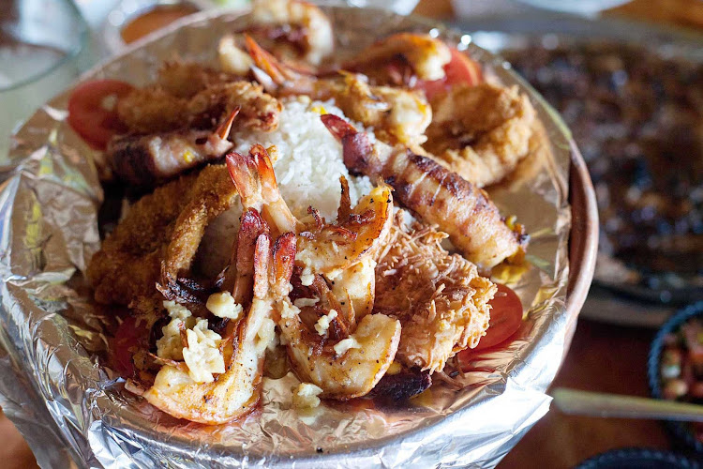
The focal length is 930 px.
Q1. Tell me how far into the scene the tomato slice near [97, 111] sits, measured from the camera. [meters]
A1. The camera is 0.513m from the tomato slice near [97, 111].

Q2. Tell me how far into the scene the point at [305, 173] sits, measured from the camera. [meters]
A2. The camera is 0.437m from the point at [305, 173].

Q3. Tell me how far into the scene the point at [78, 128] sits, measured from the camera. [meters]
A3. The camera is 0.504m from the point at [78, 128].

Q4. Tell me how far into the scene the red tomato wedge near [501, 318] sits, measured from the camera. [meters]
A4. The camera is 0.420m from the red tomato wedge near [501, 318].

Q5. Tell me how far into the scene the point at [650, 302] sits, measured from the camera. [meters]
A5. The camera is 0.536m from the point at [650, 302].

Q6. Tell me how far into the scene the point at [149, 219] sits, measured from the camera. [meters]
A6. The camera is 0.438m from the point at [149, 219].

